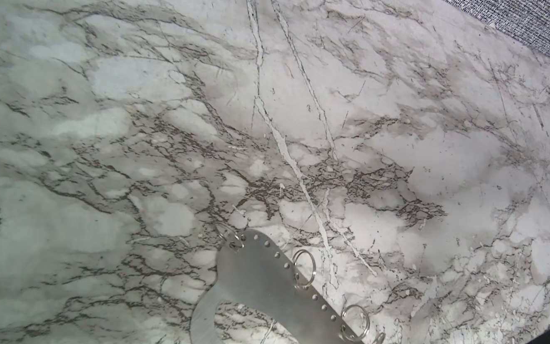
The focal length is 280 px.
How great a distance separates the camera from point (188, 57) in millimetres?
236

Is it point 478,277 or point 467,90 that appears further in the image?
point 467,90

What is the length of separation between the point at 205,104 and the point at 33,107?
9.7 cm

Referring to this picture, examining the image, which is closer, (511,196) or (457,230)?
(457,230)

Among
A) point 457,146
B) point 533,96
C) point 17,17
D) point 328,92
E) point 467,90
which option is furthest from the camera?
point 533,96

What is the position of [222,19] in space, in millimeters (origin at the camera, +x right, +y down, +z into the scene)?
(-42, -119, 262)

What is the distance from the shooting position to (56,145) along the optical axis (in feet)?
0.603

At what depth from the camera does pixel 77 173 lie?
181 mm

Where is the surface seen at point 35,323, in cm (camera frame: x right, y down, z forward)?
(-11.8, 7.2, 14.8)

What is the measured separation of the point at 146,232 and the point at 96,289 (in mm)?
37

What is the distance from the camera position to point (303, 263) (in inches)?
7.89

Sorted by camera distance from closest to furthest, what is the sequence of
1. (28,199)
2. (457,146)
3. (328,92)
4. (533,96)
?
1. (28,199)
2. (328,92)
3. (457,146)
4. (533,96)

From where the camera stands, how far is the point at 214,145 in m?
0.215

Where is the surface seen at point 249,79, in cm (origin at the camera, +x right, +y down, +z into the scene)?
(-1.9, -7.0, 24.7)

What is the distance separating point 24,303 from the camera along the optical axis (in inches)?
5.90

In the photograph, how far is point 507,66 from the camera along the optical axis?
16.90 inches

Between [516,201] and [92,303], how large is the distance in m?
0.435

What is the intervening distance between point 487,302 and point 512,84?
13.70 inches

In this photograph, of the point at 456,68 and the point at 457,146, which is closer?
the point at 457,146

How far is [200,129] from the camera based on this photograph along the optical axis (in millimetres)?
216

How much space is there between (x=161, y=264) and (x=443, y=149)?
0.300m

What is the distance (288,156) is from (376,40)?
0.195 m

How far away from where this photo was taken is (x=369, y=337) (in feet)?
0.634
